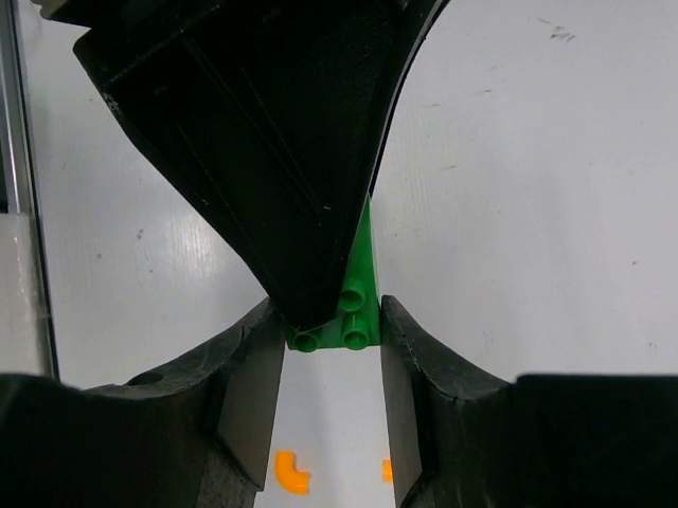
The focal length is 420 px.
Depth estimate for the surface at (289, 151), please.
9.6 centimetres

I'd like the distance from the camera to the surface at (22, 229).
36.5 centimetres

Camera distance of the surface at (267, 175)?
9.9 centimetres

Could you estimate how far the surface at (245, 257) is from the camera?
11.0 centimetres

Figure out whether the surface at (301, 205) or the surface at (525, 153) is nearer the camera.
the surface at (301, 205)

Let me check the distance from the surface at (245, 257) to the surface at (301, 205).
2.2 centimetres

Quick check: how far is the surface at (289, 151) from the surface at (267, 175)?
0.8 centimetres

What depth would a depth sensor at the camera report for the surface at (340, 80)?
8.9 centimetres

